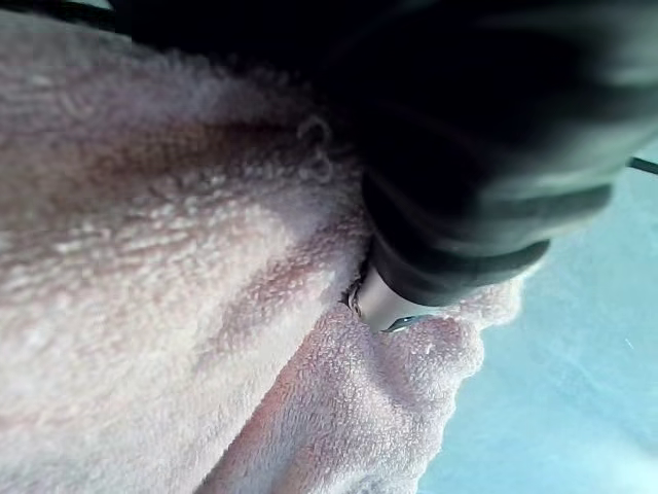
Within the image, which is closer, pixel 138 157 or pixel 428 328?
pixel 138 157

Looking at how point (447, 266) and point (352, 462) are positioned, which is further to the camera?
point (352, 462)

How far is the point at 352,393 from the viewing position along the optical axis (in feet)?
0.35

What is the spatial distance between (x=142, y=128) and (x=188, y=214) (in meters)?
0.02

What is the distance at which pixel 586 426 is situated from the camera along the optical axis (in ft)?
0.77

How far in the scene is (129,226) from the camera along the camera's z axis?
0.06m

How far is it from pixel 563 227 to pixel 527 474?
10.49 inches

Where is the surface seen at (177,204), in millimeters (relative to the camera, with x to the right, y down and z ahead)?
(-34, -12, 65)

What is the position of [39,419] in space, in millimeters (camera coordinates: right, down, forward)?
(-66, 35, 67)

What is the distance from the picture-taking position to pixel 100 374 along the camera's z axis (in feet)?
0.23

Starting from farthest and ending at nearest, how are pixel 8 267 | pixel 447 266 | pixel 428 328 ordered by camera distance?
pixel 428 328, pixel 447 266, pixel 8 267

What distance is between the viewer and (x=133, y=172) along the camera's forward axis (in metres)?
0.06

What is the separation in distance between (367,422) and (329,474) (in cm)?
2.2

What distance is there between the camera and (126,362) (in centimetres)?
7.3

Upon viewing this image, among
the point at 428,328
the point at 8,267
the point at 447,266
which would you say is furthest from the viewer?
the point at 428,328

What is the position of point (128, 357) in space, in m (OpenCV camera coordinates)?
(-0.049, 0.023, 0.072)

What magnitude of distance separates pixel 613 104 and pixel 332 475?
0.12 m

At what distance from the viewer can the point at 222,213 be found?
0.07 m

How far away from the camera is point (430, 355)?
0.355ft

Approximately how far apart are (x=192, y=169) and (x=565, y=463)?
329 millimetres

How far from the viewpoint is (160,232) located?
0.210 ft
